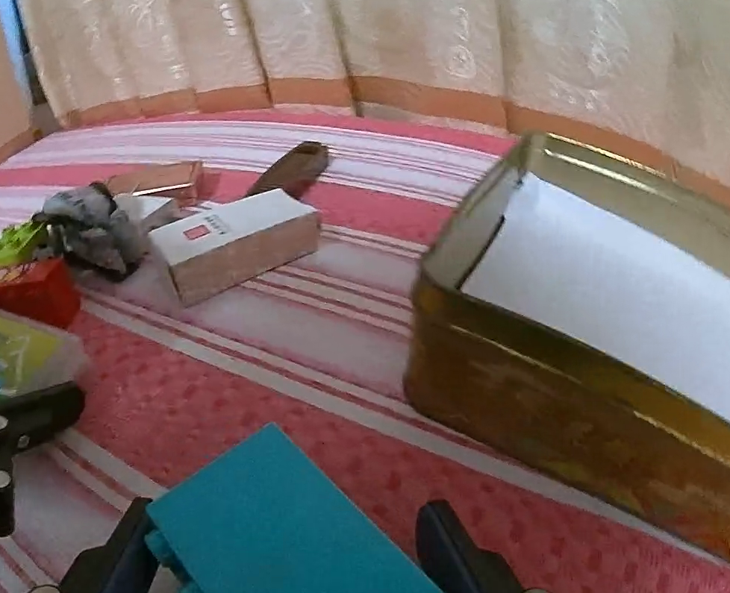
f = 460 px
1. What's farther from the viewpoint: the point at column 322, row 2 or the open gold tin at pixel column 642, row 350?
the point at column 322, row 2
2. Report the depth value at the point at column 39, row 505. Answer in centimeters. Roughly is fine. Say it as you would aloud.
twelve centimetres
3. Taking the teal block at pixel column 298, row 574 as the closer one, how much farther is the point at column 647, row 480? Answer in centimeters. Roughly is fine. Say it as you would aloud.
four centimetres
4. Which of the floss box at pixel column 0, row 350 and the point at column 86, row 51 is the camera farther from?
the point at column 86, row 51
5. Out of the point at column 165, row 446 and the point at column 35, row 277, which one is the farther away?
the point at column 35, row 277
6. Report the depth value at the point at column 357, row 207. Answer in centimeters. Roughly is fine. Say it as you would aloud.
twenty-eight centimetres
